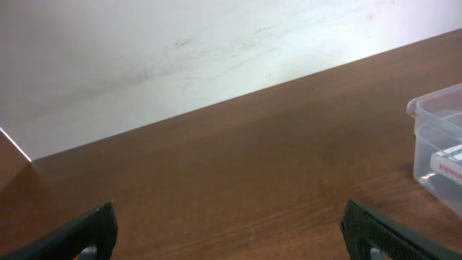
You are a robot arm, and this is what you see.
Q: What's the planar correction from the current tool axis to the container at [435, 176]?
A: 215 mm to the right, 78 mm down
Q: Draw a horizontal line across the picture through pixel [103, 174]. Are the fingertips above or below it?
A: below
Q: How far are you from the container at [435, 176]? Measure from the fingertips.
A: 262 mm
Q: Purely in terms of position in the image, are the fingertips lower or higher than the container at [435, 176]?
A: lower
